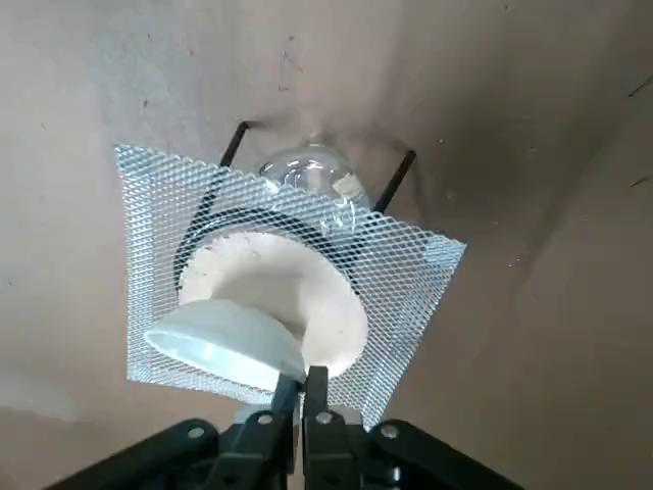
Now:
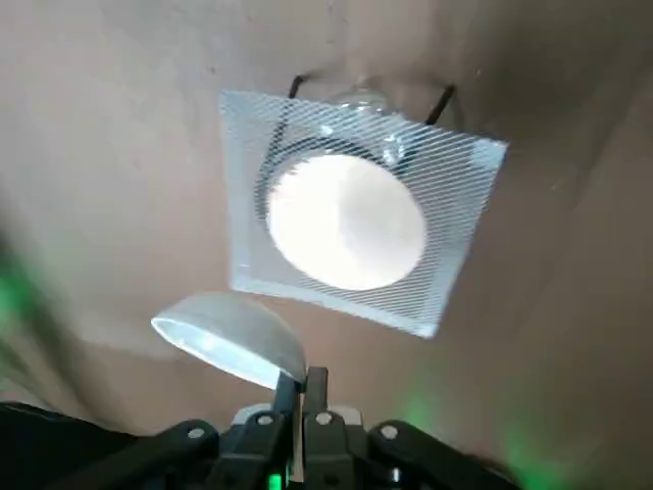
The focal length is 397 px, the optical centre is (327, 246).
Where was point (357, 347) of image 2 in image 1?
hidden
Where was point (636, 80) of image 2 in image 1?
[593, 166]
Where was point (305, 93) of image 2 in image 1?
[251, 141]
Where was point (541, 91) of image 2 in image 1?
[501, 166]
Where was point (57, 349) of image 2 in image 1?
out of view
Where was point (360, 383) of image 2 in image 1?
hidden
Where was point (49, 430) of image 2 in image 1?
out of view
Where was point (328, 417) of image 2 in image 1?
on the gripper
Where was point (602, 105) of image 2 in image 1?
[560, 187]
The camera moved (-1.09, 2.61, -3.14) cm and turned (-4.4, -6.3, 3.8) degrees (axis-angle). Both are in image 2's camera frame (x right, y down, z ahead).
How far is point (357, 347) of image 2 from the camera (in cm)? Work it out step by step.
Match in image 1: hidden, so can't triangulate
Depth ≈ 46.2 cm
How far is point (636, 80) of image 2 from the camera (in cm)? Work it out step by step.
Match in image 1: (593, 166)
Lens distortion: small
Corrected for the turn = (593, 166) rotated by (4.4, 6.3, -3.8) degrees = (661, 104)
Shift in x = 661 - 636 = 25 px
Pixels from centre = 661 - 327 = 334 px
Depth = (focal length × move right - pixels from centre × move ahead) / shift = (397 × (-1.09) - 334 × (-3.14)) / 25 = (-432.73 - (-1048.76)) / 25 = 616.03 / 25 = 24.6 cm
